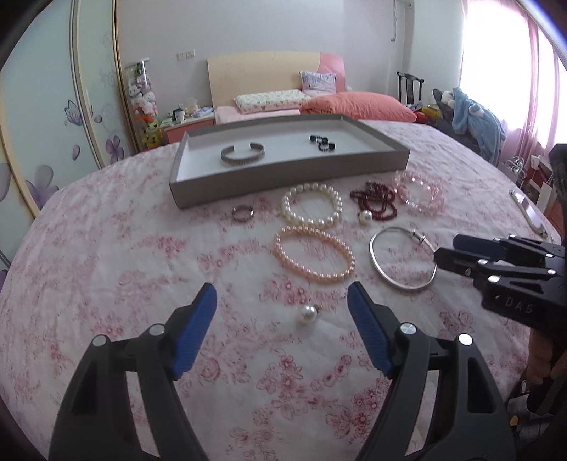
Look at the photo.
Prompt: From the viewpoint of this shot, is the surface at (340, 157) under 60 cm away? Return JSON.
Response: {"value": true}

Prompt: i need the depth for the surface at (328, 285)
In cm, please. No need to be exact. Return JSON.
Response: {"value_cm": 16}

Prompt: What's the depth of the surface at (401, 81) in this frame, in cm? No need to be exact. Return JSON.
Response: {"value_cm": 189}

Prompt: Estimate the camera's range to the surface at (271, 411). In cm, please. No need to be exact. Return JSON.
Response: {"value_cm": 9}

